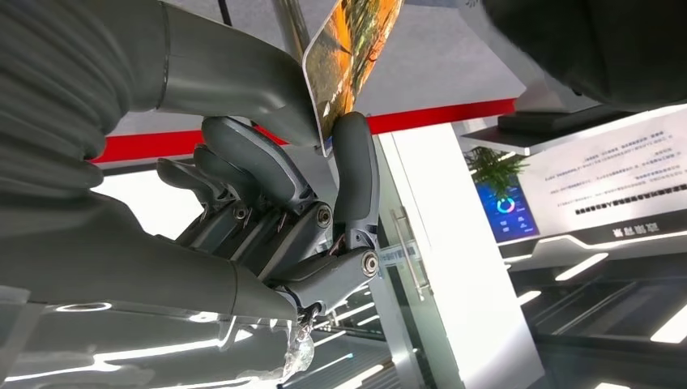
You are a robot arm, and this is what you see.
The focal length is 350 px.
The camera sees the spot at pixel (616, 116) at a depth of 75.0 cm.
